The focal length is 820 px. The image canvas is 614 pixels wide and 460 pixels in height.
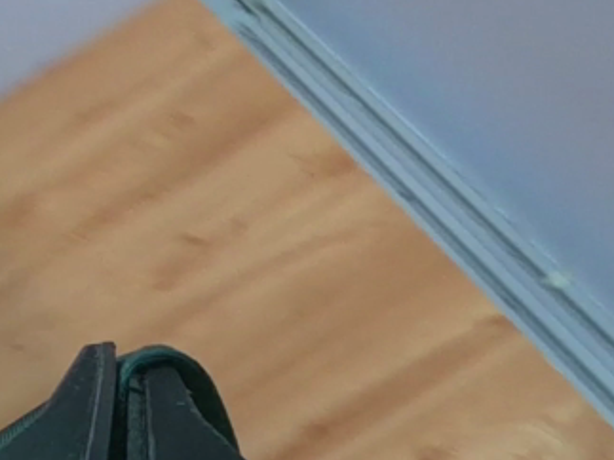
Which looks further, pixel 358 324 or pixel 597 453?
pixel 358 324

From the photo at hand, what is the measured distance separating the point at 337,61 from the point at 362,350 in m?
0.295

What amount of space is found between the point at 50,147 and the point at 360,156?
0.271 metres

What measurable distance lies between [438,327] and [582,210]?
0.116 meters

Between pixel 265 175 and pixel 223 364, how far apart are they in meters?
0.165

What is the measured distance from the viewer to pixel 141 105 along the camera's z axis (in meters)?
0.729

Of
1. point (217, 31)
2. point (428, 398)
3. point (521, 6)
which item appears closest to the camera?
point (521, 6)

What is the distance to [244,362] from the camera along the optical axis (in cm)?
58.5

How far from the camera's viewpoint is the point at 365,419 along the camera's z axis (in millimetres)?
555

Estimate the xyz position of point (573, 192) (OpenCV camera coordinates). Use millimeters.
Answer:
(163, -22, 572)

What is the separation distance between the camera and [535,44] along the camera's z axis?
0.515 meters

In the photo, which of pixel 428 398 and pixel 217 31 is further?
pixel 217 31

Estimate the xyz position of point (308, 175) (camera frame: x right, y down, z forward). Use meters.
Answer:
(-0.002, -0.042, 0.665)

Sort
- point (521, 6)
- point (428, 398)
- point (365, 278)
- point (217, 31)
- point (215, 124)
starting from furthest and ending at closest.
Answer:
point (217, 31) > point (215, 124) > point (365, 278) > point (428, 398) > point (521, 6)

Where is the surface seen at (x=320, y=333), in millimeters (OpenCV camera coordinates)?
(7, 73, 591)

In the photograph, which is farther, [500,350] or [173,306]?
[173,306]

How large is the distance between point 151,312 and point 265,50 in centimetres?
29.7

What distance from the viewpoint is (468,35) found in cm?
56.9

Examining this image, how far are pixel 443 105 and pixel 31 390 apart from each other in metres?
0.377

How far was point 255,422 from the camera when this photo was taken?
0.560 meters

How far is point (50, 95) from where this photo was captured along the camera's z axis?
2.461 ft

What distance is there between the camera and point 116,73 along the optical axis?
754mm

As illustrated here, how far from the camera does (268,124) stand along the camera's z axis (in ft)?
2.289
